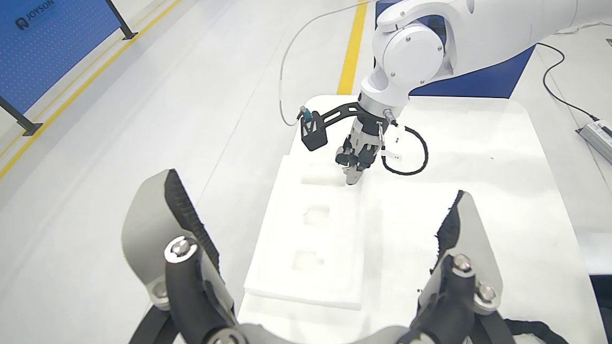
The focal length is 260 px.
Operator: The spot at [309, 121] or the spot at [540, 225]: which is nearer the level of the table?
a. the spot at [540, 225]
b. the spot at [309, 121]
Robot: a
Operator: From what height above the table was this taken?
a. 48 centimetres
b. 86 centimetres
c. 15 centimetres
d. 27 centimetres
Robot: a
